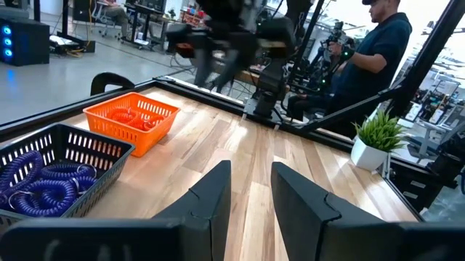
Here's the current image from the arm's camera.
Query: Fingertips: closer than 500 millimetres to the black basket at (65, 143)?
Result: yes
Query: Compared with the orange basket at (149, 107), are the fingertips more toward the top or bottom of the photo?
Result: bottom
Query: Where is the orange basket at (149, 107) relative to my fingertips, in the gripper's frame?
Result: left: 196 millimetres / down: 66 millimetres / forward: 398 millimetres
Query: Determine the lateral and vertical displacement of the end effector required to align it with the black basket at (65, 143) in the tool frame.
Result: left: 250 millimetres / down: 72 millimetres
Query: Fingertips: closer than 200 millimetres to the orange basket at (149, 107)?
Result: no
